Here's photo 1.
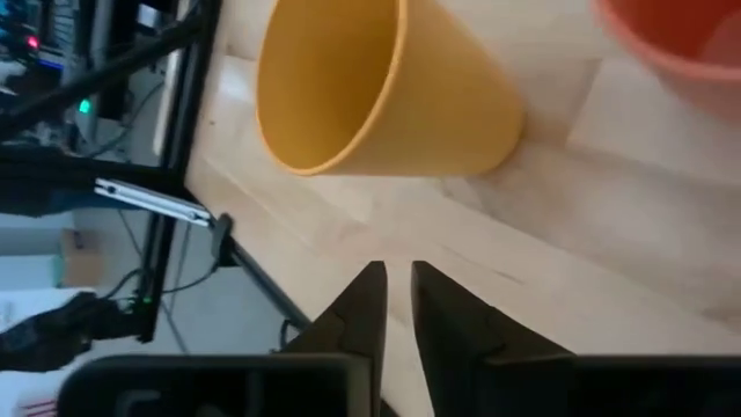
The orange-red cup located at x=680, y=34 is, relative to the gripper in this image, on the right.
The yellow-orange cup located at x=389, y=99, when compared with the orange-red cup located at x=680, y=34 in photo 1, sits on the left.
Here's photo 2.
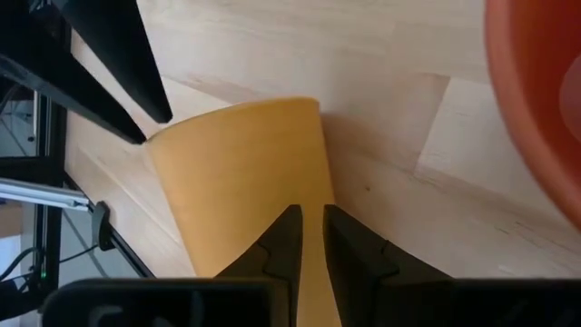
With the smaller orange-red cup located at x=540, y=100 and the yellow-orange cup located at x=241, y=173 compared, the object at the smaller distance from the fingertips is the yellow-orange cup.
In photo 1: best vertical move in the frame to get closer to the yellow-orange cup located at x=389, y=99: up
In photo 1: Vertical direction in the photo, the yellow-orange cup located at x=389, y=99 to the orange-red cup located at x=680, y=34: up.
